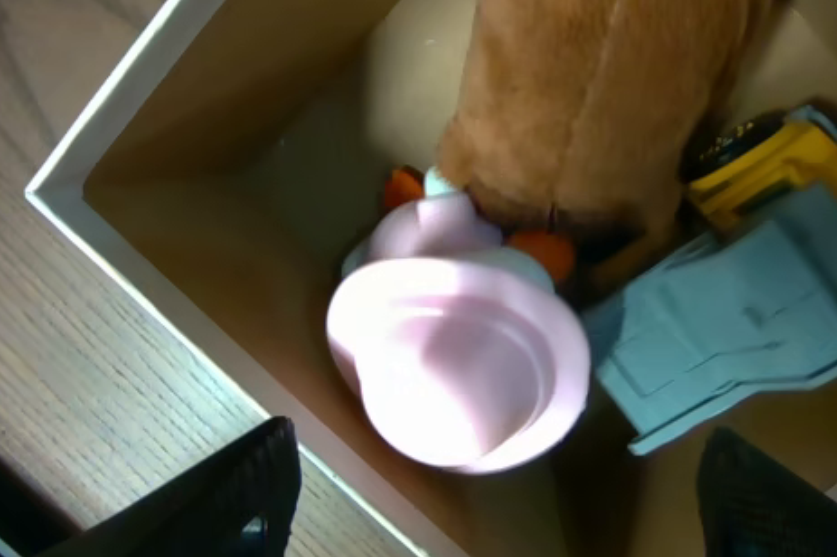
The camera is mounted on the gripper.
Operator: For the hand to aim right at the brown plush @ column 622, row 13, up or down according to its camera? Answer in JSON.
Robot: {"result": "up"}
Operator: Tell me the sideways distance I'd have to cover to line up with the brown plush. Give it in mm. Answer in JSON. Positive means right.
Robot: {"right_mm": 27}
Operator: How much more must the gripper move forward for its fingers to be level with the brown plush? Give it in mm. Answer in JSON.
Robot: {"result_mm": 65}
